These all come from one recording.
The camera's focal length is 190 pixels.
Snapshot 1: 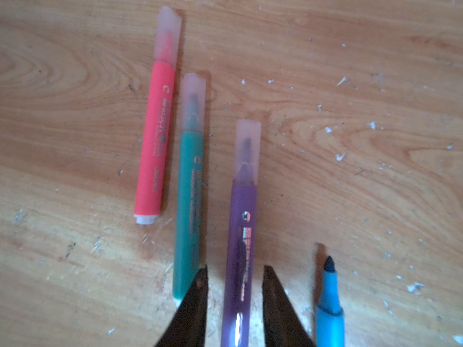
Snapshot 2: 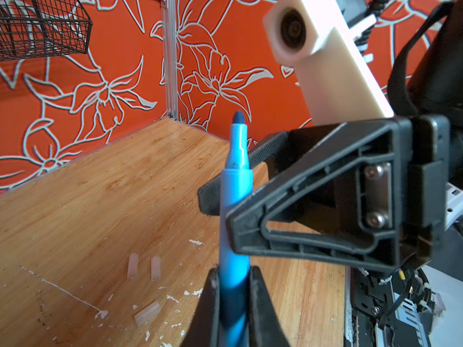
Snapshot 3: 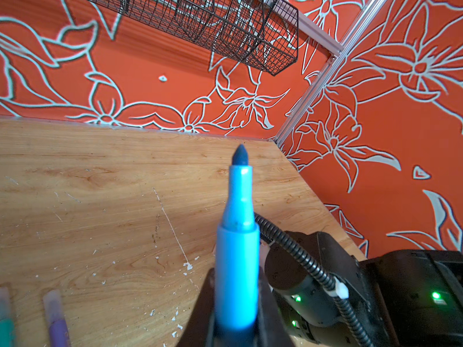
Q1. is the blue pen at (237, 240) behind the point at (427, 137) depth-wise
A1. No

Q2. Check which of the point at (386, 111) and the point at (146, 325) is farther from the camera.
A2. The point at (386, 111)

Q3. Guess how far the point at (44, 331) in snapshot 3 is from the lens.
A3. ~0.233 meters

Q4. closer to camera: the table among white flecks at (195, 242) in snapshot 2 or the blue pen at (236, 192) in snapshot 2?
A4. The blue pen

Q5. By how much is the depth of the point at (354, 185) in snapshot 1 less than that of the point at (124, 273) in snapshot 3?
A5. 0.182 meters

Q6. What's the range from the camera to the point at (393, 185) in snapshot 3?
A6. ~0.617 meters

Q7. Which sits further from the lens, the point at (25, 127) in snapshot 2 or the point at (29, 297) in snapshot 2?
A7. The point at (25, 127) in snapshot 2

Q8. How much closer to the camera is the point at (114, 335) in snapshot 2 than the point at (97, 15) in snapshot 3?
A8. 0.073 meters

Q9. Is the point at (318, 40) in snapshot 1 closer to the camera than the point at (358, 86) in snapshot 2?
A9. No

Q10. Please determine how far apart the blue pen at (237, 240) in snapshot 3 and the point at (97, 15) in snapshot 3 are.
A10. ~0.495 meters

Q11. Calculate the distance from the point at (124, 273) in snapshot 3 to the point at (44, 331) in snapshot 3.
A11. ~0.093 meters

